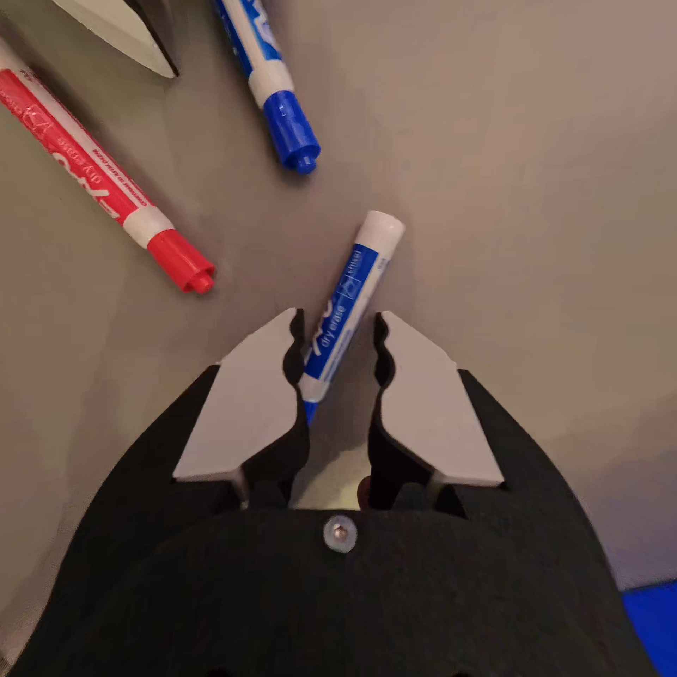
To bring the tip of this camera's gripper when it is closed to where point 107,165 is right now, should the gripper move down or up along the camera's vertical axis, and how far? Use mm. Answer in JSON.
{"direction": "up", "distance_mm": 60}

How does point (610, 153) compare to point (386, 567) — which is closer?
point (386, 567)

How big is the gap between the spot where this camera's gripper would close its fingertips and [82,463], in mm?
161

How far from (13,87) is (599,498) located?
1.139 ft

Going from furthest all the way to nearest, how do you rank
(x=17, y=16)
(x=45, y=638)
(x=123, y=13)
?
(x=17, y=16) → (x=123, y=13) → (x=45, y=638)

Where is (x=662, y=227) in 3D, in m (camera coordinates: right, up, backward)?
(0.167, 0.057, -0.146)

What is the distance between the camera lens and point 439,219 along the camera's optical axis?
141mm

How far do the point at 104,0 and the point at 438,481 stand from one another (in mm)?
175

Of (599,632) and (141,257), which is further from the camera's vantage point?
(141,257)

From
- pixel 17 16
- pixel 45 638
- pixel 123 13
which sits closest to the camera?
pixel 45 638

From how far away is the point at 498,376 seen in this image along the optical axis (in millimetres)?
156

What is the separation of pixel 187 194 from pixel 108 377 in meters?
0.10

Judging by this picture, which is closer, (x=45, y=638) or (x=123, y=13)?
(x=45, y=638)

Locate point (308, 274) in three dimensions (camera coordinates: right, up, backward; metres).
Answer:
(-0.015, 0.032, -0.143)

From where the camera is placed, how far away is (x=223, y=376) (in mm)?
87

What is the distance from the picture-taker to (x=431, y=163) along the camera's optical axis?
0.14 metres

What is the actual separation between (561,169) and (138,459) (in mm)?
204

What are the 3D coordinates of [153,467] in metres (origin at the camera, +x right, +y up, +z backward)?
(-0.041, -0.028, -0.062)

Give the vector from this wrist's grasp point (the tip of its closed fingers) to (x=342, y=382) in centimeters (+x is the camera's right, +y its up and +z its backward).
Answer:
(0.1, -3.4, -1.1)

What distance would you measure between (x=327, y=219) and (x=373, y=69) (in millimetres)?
68

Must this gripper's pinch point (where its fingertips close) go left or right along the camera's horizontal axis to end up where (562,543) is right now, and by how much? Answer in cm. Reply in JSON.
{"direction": "right", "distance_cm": 4.0}

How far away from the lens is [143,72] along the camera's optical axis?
0.12 metres

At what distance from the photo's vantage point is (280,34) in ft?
0.41

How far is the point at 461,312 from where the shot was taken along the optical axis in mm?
150

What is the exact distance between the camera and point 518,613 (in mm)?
41

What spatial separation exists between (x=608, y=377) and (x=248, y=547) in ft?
0.66

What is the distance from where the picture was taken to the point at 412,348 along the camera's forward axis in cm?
10.1
